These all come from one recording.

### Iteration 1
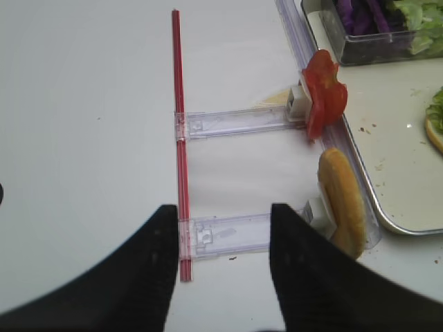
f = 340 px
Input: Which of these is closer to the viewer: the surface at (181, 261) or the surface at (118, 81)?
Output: the surface at (181, 261)
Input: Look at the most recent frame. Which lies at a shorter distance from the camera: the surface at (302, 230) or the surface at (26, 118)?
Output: the surface at (302, 230)
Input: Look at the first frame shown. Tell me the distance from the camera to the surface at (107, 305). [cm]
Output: 6.0 centimeters

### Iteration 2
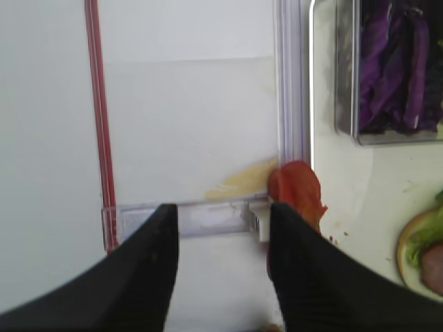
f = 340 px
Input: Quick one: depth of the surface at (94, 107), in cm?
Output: 30.0 centimeters
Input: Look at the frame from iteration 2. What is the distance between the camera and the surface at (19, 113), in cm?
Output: 29.5 centimeters
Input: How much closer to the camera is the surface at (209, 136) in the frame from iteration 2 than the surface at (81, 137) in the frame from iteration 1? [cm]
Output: 9.3 centimeters
